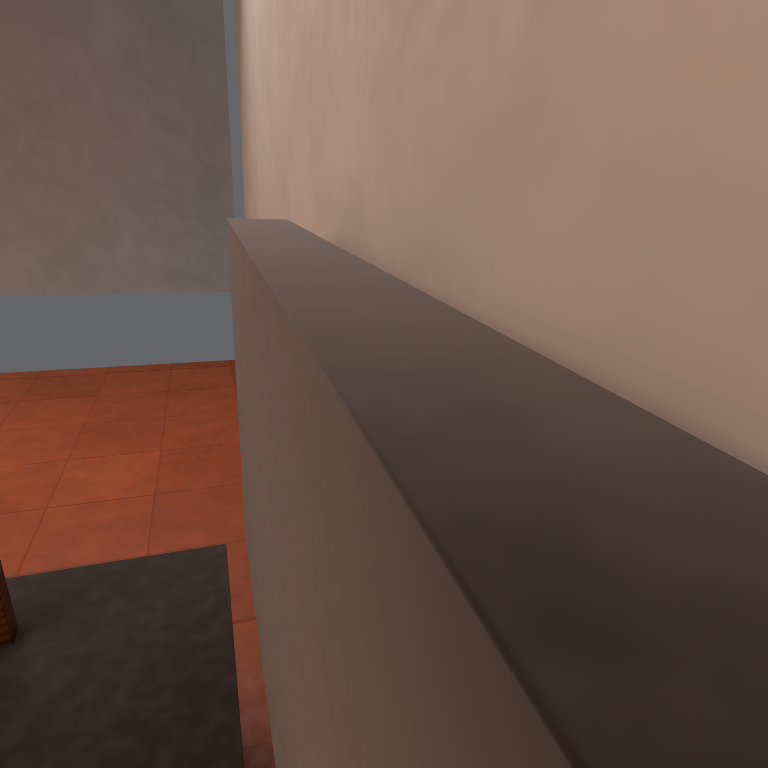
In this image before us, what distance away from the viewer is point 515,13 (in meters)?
0.479

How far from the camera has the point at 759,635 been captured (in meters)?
0.117

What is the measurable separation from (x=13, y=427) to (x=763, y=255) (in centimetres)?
368.7

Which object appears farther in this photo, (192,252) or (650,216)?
(192,252)

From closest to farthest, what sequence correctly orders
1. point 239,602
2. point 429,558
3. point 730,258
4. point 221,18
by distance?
point 429,558 → point 730,258 → point 239,602 → point 221,18

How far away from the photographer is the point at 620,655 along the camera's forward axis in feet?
0.362

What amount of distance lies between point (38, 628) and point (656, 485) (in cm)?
134.9

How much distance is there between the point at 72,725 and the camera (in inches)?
36.81

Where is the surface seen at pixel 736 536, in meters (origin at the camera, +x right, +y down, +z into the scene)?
(0.100, 0.043, 0.151)

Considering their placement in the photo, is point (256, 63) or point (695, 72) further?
point (256, 63)

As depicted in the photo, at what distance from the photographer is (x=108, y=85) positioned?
18.773 feet

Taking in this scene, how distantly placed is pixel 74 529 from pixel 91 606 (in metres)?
1.255

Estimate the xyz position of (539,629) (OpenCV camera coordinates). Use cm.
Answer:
(3.4, 5.4, 11.6)

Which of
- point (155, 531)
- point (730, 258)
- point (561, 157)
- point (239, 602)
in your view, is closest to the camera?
point (730, 258)

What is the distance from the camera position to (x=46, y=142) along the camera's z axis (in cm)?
572.9

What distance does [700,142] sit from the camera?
313 mm

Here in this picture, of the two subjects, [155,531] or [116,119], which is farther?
[116,119]

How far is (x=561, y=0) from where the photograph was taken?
1.375ft

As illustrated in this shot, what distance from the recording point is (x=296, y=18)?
1422mm

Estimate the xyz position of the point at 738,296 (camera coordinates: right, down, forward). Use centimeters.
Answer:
(19.9, -4.9, 29.7)

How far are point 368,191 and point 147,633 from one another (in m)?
1.008

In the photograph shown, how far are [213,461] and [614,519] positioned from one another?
9.430ft

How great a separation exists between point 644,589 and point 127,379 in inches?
166.12
